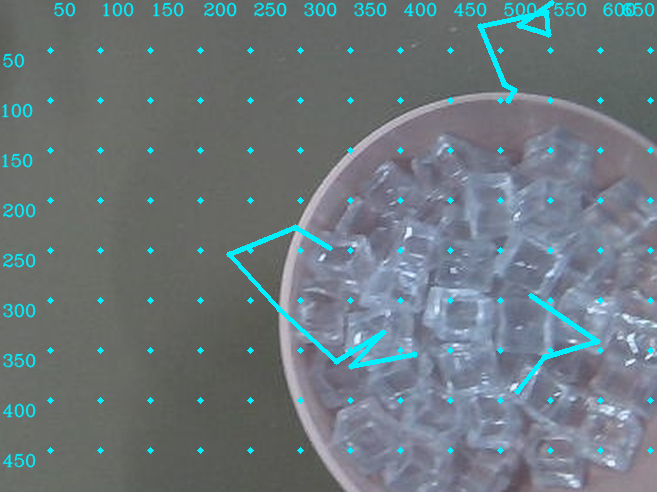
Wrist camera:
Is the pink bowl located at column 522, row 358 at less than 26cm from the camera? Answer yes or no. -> No
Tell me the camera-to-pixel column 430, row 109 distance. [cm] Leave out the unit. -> 35.5
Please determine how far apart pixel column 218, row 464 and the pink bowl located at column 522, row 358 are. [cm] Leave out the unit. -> 15.7
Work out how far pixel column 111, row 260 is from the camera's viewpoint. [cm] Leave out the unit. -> 42.0
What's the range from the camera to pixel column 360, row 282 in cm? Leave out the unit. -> 37.2
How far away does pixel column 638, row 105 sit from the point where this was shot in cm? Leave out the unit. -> 47.4
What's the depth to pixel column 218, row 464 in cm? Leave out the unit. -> 40.9
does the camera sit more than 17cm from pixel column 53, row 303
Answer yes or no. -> Yes
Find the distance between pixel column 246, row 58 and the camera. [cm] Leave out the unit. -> 44.9
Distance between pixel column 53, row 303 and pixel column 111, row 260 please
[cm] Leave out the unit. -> 3.7
